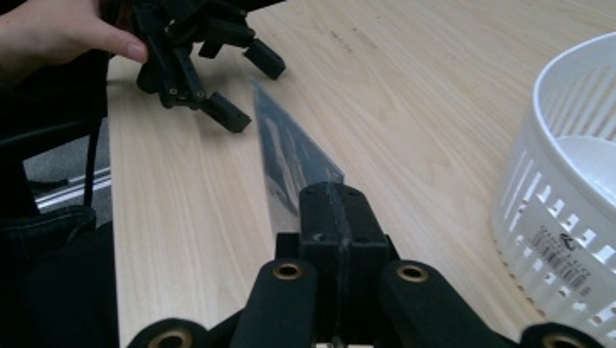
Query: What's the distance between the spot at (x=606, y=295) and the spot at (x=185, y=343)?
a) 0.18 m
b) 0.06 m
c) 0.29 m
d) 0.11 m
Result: a) 0.18 m
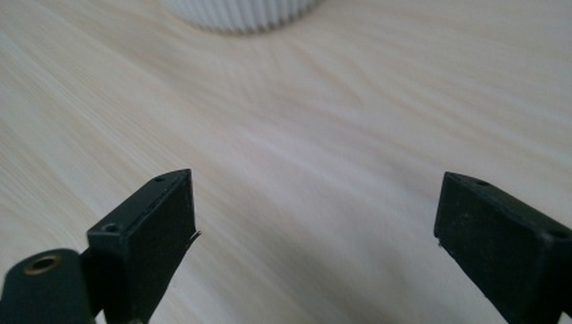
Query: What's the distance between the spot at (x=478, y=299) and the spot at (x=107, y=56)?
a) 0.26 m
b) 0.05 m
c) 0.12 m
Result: a) 0.26 m
